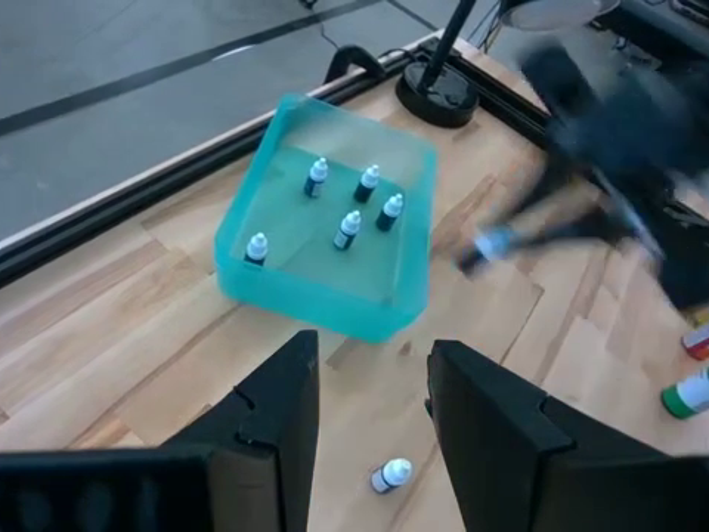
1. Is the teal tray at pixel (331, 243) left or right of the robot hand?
Left.
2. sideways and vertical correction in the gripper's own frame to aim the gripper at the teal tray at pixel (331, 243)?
1.6 cm left, 7.7 cm down.
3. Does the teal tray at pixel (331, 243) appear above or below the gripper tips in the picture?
Above.
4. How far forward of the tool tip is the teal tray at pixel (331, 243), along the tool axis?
34.4 cm.
